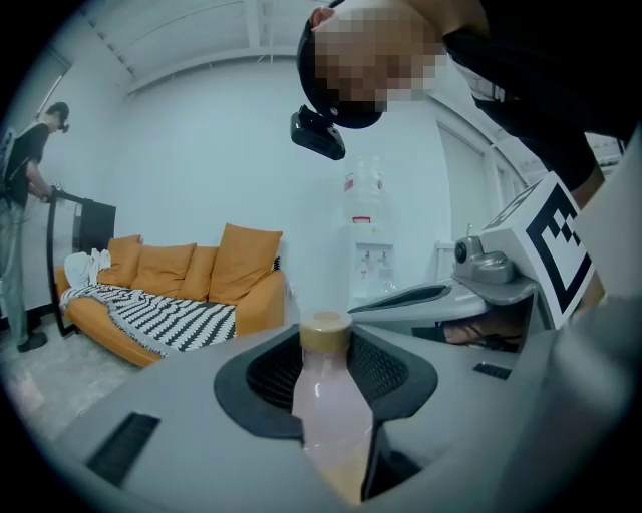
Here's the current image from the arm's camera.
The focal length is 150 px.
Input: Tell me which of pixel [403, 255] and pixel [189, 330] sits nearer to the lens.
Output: pixel [189, 330]
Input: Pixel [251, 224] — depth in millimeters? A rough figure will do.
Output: 1060 mm
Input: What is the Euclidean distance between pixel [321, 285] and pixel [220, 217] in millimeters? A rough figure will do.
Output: 943 mm
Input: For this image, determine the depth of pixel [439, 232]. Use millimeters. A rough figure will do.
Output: 1349 mm
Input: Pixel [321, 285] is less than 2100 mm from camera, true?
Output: yes
